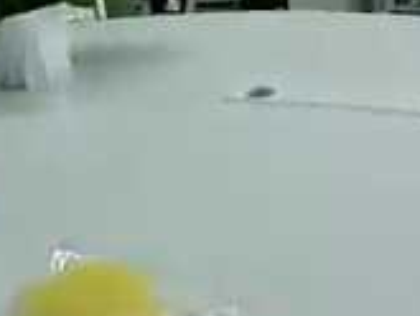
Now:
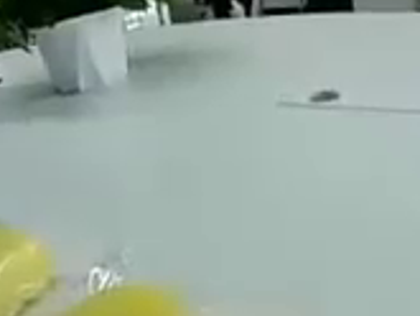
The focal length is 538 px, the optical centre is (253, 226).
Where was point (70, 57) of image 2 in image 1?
[17, 52]
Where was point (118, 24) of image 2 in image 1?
[63, 19]
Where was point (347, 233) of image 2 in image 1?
[286, 216]
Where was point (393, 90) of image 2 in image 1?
[327, 87]
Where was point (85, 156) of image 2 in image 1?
[35, 147]
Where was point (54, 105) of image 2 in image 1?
out of view
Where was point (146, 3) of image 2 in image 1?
out of view
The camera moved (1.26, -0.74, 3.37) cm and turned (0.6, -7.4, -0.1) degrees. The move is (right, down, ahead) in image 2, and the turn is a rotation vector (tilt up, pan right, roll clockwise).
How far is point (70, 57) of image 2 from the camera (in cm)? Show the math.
Match in image 1: (17, 52)
Lens distortion: too large to triangulate
Estimated depth ≈ 80.7 cm
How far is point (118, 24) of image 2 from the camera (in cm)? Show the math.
Match in image 1: (63, 19)
Lens distortion: too large to triangulate
Estimated depth ≈ 83.0 cm
